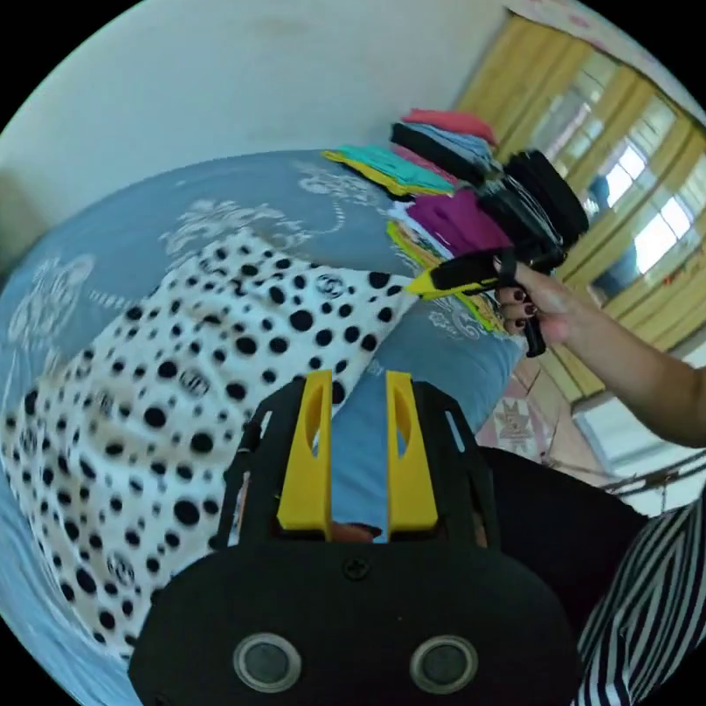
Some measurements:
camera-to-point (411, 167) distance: 670mm
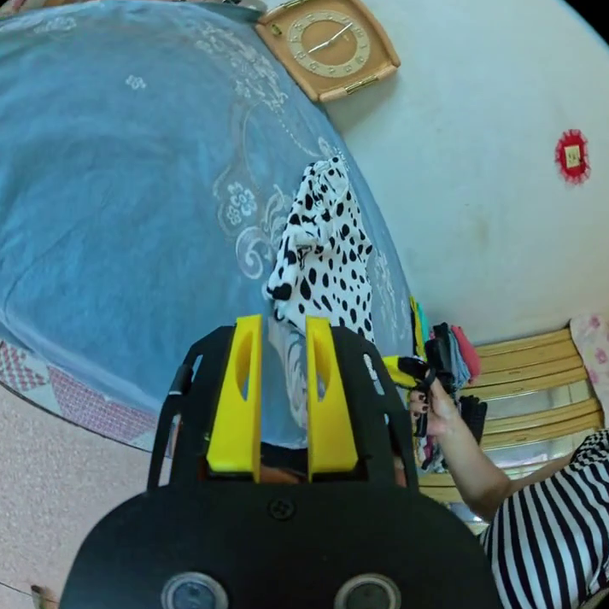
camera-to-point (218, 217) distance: 216mm
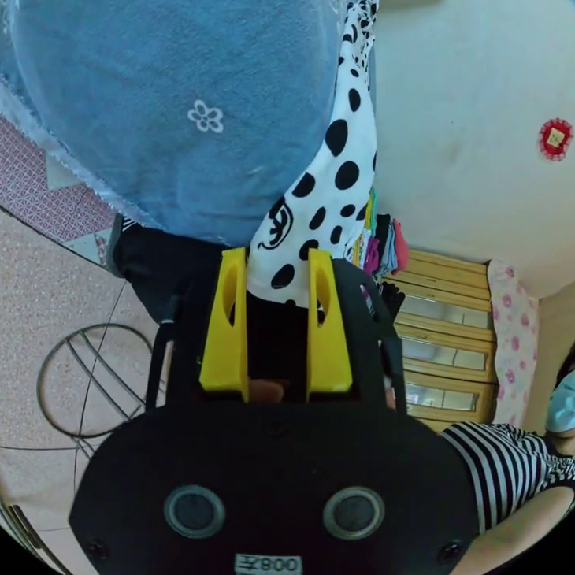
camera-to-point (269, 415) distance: 54mm
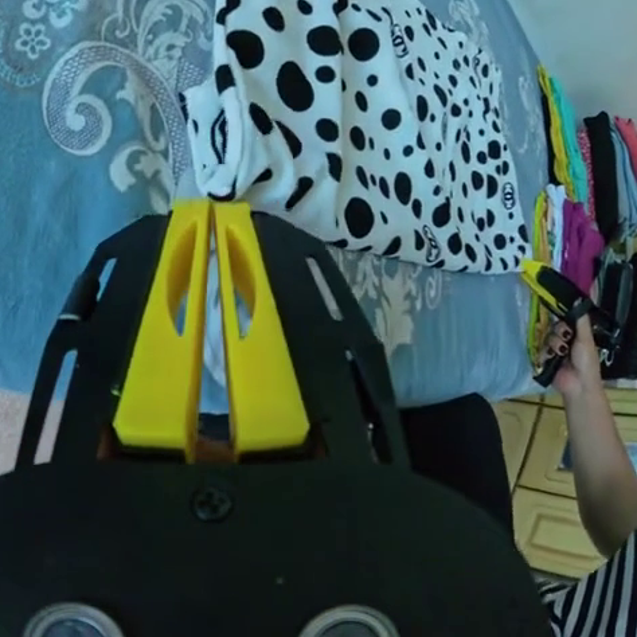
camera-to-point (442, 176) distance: 435mm
